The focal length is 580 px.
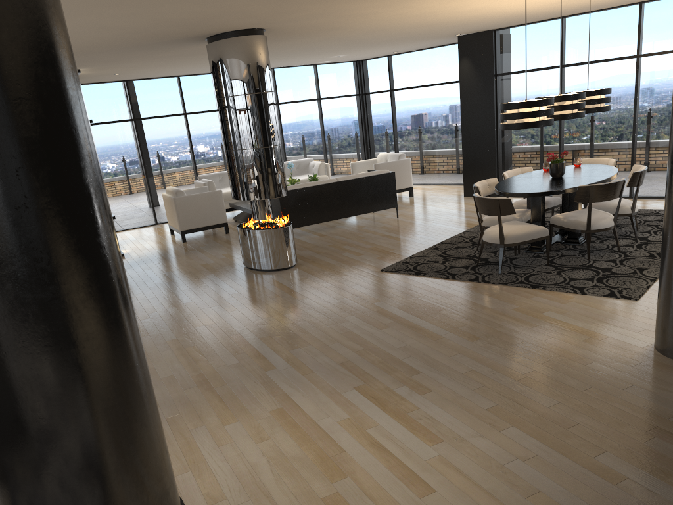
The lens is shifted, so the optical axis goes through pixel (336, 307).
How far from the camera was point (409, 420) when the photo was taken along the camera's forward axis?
3.52 meters

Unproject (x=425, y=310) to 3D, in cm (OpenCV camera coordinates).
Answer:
(81, 2, 530)

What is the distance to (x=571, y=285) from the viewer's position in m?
5.44

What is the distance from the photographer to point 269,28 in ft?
21.2

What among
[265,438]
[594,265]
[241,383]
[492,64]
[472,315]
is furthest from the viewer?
[492,64]

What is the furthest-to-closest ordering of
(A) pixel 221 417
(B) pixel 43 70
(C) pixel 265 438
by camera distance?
(A) pixel 221 417 > (C) pixel 265 438 > (B) pixel 43 70

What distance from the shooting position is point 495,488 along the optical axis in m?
2.83

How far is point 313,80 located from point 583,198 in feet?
26.7

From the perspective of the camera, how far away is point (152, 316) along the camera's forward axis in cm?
603

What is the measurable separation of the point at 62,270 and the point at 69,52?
0.72m

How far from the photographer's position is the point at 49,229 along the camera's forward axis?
1912 mm

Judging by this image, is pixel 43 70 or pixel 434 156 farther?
pixel 434 156

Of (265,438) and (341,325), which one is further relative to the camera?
(341,325)

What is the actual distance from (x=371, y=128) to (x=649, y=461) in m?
11.5

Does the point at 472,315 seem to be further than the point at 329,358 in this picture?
Yes

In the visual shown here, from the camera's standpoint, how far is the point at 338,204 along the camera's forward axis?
29.6 feet

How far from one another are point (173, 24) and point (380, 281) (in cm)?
323

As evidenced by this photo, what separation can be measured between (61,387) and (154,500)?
620 millimetres

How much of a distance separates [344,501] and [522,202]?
5.56 meters

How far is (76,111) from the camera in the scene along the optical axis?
1.94 m

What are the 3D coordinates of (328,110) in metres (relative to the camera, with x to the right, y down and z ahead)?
(-0.18, -4.36, 12.82)

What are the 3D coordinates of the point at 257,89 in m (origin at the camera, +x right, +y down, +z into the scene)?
(-0.88, -2.44, 6.50)

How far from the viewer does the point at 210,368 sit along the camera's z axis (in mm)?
4596
